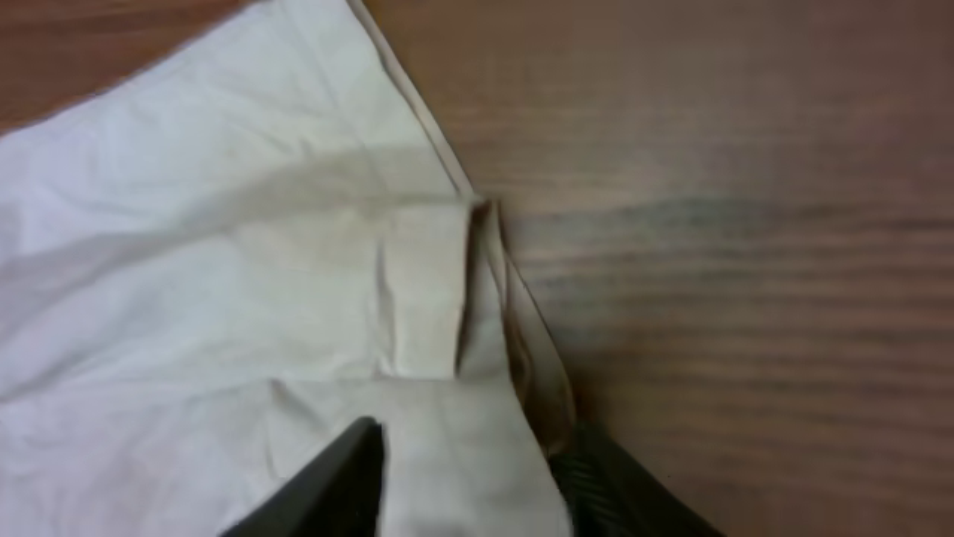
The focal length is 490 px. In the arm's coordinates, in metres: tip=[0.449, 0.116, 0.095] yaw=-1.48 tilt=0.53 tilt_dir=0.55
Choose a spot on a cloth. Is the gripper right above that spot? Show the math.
Cloth: pixel (260, 284)
Spot straight below the gripper: (538, 363)
Offset right in the picture ≈ -0.133 m
Offset up in the picture ≈ 0.031 m
Picture right, in the arm's axes = (cos(yaw), sin(yaw)) = (cos(-1.48), sin(-1.48)) = (0.091, -0.996)
Picture up, in the arm's axes = (-sin(yaw), cos(yaw)) = (0.996, 0.091)
Move = offset right · picture right + offset up · picture up = -0.133 · (0.091, -0.996) + 0.031 · (0.996, 0.091) = (0.019, 0.135) m
Target = tip + move = (0.449, 0.116) + (0.019, 0.135) = (0.468, 0.251) m
Distance to move = √(0.019² + 0.135²) = 0.136 m
Lined up (within 0.02 m)? 0.136 ≥ 0.02, so no
